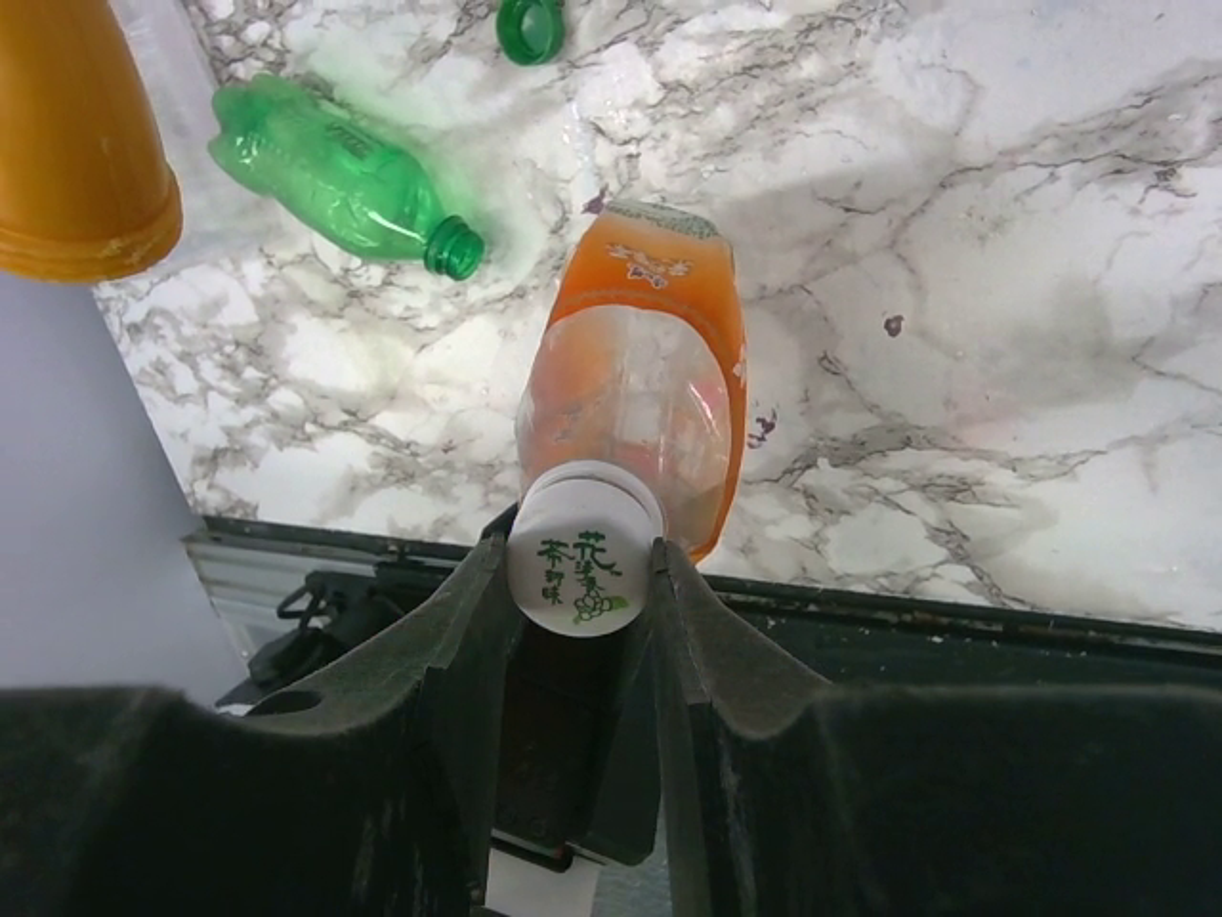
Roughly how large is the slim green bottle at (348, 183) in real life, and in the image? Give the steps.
Real span ~ 16.2 cm
Edges: (215, 98), (476, 264)
Span in the image = sqrt((476 - 215)**2 + (264 - 98)**2) = 309 px
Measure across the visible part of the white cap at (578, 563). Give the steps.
Real span ~ 3.6 cm
Edges: (560, 633), (604, 463)
Span in the image = sqrt((604 - 560)**2 + (633 - 463)**2) = 176 px
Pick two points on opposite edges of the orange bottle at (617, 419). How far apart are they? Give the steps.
Real span ~ 5.7 cm
Edges: (520, 413), (743, 428)
Span in the image = sqrt((743 - 520)**2 + (428 - 413)**2) = 224 px
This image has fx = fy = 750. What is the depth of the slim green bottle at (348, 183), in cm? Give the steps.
Depth = focal length * real span / span in the image = 750 * 16.2 / 309 = 39.3 cm
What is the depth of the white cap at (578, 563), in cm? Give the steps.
Depth = focal length * real span / span in the image = 750 * 3.6 / 176 = 15.3 cm
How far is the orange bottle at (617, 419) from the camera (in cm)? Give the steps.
Depth = focal length * real span / span in the image = 750 * 5.7 / 224 = 19.1 cm
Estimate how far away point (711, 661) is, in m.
0.086
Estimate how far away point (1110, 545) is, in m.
0.317
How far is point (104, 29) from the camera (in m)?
0.067
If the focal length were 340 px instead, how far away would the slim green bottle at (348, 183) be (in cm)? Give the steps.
Depth = focal length * real span / span in the image = 340 * 16.2 / 309 = 17.8 cm
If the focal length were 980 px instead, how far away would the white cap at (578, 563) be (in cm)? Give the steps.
Depth = focal length * real span / span in the image = 980 * 3.6 / 176 = 20.0 cm
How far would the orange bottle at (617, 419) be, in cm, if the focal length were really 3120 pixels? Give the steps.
Depth = focal length * real span / span in the image = 3120 * 5.7 / 224 = 79.4 cm
